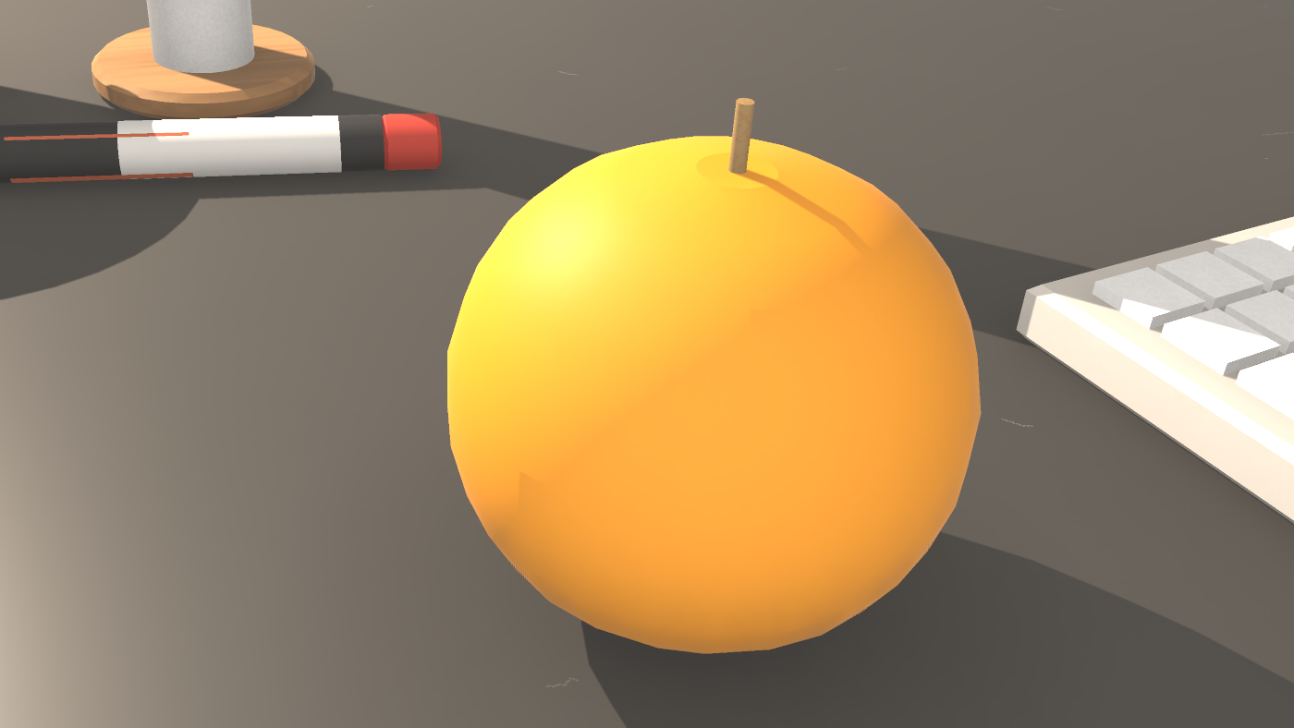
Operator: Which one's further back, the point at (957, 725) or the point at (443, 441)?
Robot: The point at (443, 441).
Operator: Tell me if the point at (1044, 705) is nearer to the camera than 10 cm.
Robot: No.
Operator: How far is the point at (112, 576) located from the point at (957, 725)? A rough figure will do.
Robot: Around 13 cm.
